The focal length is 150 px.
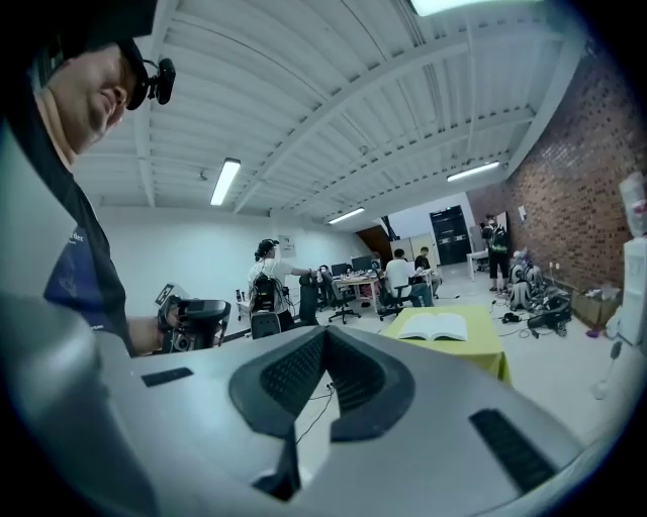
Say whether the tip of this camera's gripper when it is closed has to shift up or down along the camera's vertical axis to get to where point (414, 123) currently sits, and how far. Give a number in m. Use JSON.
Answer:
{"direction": "up", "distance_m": 1.995}

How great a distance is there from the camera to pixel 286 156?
1904mm

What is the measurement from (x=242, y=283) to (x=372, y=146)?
3.737 metres

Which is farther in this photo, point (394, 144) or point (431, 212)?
point (431, 212)

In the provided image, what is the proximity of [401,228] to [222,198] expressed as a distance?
8510mm

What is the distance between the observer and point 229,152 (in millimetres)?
1796

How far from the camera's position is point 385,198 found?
4.228 metres

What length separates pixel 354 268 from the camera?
14.287 feet

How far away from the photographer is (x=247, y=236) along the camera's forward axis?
3.458 m

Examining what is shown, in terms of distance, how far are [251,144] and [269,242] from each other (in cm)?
144.8

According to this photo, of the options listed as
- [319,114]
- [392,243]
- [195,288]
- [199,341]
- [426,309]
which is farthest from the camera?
[392,243]

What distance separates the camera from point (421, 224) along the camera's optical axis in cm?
743.0

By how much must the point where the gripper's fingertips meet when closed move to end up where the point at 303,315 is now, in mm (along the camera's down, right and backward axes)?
(706, -237, -1712)

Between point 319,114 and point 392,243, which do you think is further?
point 392,243

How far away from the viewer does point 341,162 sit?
255.3 centimetres

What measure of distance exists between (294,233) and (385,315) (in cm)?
321.8

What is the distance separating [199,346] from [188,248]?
134.29 inches

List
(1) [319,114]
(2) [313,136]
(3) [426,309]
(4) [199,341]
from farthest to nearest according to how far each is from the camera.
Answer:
(2) [313,136] > (1) [319,114] > (3) [426,309] > (4) [199,341]

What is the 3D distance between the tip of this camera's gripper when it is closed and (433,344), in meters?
0.805

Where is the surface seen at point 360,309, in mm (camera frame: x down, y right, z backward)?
(1391, 940, -3692)

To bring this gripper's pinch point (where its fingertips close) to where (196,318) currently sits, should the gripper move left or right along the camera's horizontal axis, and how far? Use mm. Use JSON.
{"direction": "left", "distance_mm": 205}

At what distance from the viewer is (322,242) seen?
5213 millimetres

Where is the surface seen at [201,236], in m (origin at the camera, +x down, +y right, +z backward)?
(-0.384, -2.580, -2.728)

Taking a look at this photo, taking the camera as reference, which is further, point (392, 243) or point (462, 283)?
point (392, 243)

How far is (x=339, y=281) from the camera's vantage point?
12.900ft

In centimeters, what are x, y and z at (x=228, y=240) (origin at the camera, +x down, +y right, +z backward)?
(-31.8, -213.9, -313.5)

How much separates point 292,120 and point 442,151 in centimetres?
285.4
